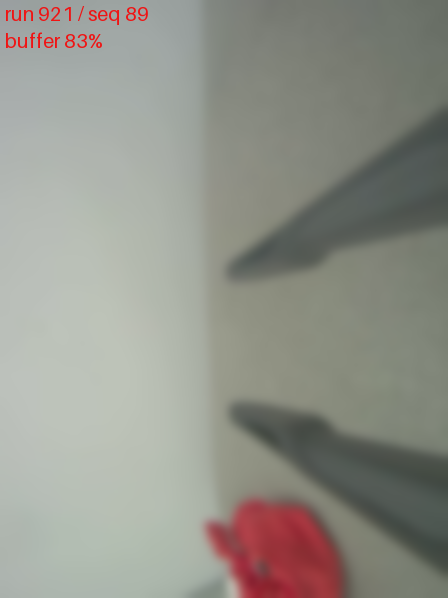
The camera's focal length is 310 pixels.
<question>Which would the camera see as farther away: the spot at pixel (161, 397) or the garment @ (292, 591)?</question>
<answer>the spot at pixel (161, 397)</answer>
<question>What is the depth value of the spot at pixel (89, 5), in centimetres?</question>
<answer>61.5 centimeters</answer>
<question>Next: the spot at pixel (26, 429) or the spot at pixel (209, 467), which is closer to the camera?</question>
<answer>the spot at pixel (26, 429)</answer>
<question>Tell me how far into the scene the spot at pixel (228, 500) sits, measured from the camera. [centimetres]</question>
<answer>44.2 centimeters</answer>
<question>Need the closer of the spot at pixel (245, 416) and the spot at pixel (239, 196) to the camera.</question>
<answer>the spot at pixel (245, 416)</answer>
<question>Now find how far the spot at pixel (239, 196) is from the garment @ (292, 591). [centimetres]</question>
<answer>41.5 centimeters</answer>
